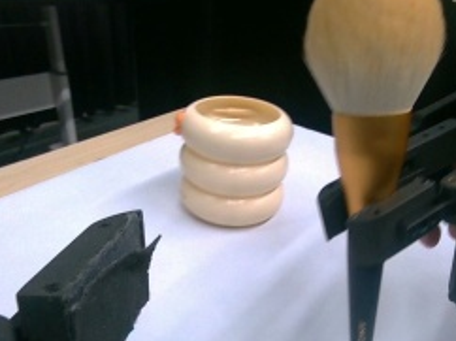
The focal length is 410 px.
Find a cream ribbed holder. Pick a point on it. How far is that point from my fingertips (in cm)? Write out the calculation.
Where the fingertips would meet: pixel (298, 236), depth ≈ 11.4 cm
Cream ribbed holder: pixel (238, 129), depth ≈ 33.3 cm
Ahead = object depth - fingertip depth = 33.3 - 11.4 = 21.9 cm
Right of the fingertips ≈ -3.0 cm
Down from the fingertips ≈ -7.3 cm
Total distance = sqrt(ahead^2 + right^2 + down^2) = sqrt(21.9^2 + (-3.0)^2 + (-7.3)^2) = 23.3 cm
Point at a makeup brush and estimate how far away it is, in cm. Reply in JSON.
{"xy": [375, 21], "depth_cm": 14.0}
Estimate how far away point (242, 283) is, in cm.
32.2
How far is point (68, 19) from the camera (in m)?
1.784
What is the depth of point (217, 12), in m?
1.348
